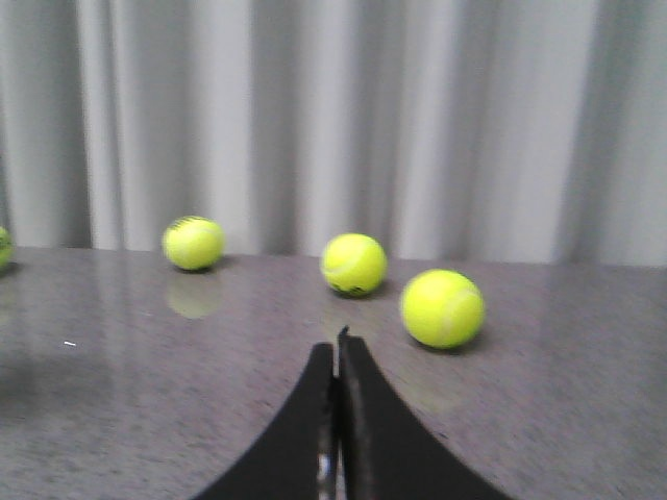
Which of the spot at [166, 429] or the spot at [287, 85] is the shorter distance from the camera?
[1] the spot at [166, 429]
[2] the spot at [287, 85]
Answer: [1]
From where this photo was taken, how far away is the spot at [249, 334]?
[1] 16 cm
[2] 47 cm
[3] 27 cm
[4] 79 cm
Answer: [2]
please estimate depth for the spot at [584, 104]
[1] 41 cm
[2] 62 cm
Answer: [2]
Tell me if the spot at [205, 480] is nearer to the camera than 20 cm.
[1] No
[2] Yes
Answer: [1]
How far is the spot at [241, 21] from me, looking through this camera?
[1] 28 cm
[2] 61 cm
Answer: [2]
